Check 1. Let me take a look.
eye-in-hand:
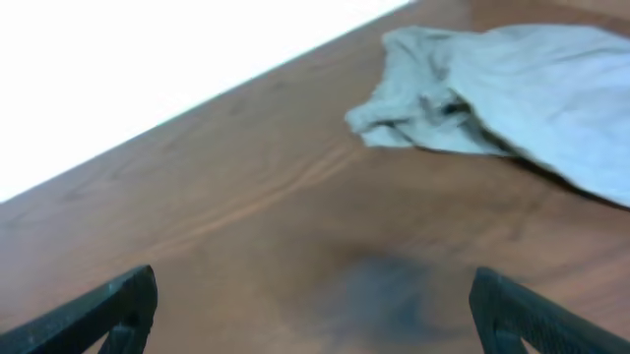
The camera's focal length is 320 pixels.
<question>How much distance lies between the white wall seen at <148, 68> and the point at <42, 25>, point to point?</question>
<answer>About 15.0 cm</answer>
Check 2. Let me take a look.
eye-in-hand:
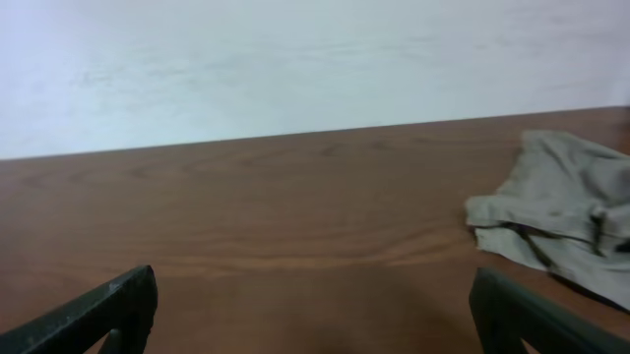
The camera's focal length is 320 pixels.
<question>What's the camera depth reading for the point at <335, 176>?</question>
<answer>About 46.5 cm</answer>
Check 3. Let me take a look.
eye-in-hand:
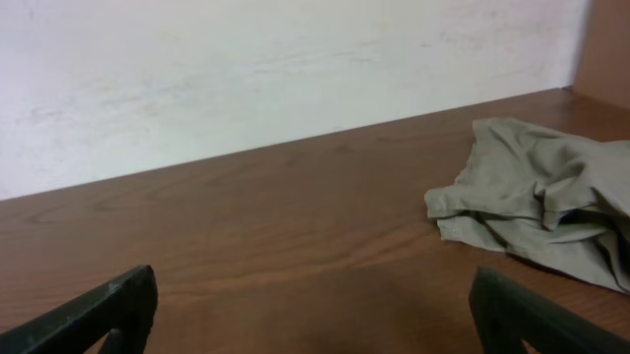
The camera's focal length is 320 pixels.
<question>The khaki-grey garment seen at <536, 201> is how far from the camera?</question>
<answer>About 27.3 cm</answer>
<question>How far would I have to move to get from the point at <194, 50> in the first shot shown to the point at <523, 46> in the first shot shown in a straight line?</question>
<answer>About 51.7 cm</answer>
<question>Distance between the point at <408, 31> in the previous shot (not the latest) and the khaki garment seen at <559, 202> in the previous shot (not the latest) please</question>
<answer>About 34.6 cm</answer>
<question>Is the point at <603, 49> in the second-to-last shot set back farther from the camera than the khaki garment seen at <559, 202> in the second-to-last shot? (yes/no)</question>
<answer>Yes</answer>
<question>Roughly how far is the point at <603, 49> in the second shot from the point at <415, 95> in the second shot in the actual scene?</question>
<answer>About 30.4 cm</answer>
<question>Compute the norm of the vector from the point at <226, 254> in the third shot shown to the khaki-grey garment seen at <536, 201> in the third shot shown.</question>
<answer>About 31.5 cm</answer>
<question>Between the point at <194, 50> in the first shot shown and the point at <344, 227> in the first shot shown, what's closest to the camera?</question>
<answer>The point at <344, 227> in the first shot shown</answer>
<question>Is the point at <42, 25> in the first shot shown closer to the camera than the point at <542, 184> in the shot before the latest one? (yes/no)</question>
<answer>No</answer>
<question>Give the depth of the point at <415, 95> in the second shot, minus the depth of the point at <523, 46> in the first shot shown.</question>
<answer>14.4 cm</answer>
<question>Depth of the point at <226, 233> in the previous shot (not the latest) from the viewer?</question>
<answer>About 38.0 cm</answer>
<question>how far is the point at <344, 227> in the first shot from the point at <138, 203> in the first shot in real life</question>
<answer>About 32.8 cm</answer>
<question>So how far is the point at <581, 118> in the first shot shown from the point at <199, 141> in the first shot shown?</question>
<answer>About 52.0 cm</answer>
